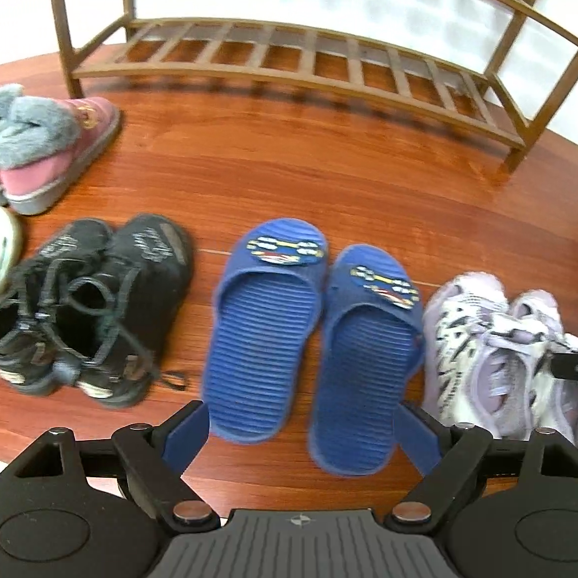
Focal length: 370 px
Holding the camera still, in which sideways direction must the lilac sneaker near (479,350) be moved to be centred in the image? left
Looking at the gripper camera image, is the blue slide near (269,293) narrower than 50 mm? no
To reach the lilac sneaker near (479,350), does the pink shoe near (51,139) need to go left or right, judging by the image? right
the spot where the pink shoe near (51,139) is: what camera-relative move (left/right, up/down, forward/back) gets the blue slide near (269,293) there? left 224 mm; up 159 mm; back 17 mm
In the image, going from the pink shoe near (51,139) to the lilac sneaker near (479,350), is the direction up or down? down
